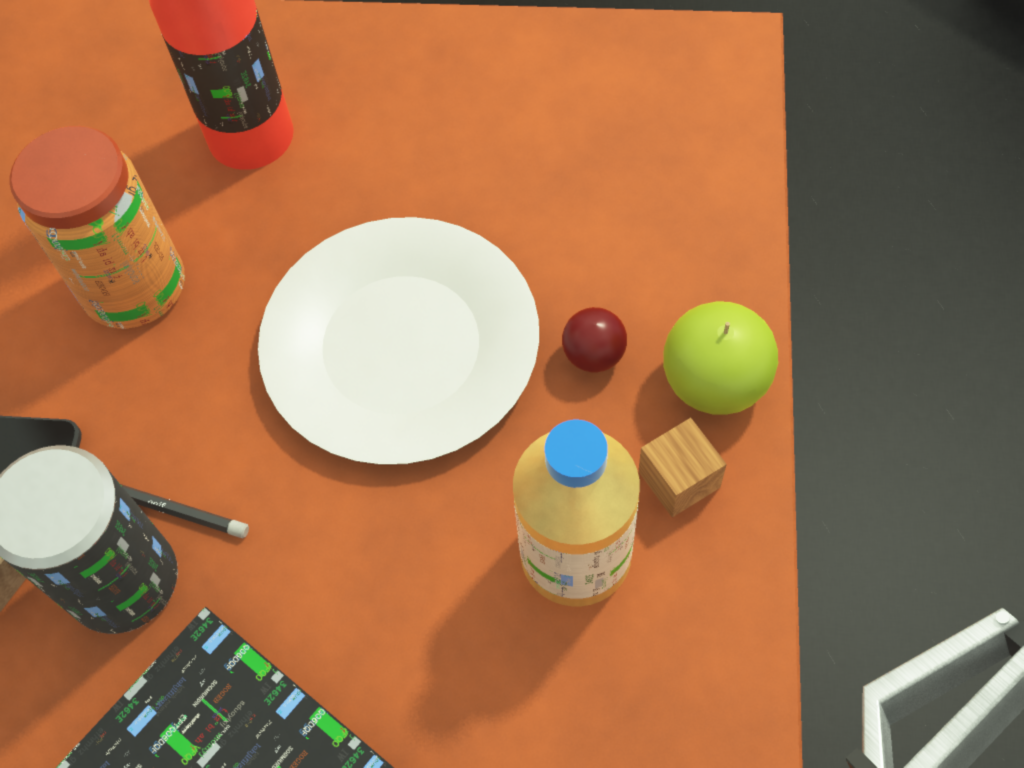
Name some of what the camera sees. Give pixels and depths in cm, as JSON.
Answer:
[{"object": "block", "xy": [681, 467], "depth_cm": 72.2}, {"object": "ball", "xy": [594, 339], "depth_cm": 75.9}]

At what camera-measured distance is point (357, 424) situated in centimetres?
77.1

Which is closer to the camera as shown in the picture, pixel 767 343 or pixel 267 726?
pixel 267 726

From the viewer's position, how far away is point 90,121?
898 mm

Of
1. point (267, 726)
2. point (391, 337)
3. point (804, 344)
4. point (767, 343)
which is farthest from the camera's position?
point (804, 344)

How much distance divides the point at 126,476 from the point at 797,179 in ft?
4.146

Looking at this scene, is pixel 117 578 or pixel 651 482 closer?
pixel 117 578

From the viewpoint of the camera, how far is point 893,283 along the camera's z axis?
172.4 cm

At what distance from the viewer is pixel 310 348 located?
799 millimetres

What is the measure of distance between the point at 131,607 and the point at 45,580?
0.070 meters

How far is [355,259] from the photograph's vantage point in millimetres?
823

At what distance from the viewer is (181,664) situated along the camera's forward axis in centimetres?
70.3

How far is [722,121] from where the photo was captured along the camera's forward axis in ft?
2.868

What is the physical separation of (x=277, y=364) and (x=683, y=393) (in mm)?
249

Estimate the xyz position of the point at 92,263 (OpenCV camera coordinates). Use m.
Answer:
(-0.245, -0.070, 0.746)

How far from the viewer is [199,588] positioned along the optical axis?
73.9cm

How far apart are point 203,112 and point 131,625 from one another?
0.330 m

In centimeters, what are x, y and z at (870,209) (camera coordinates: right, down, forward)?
(50.0, -24.3, 178.0)
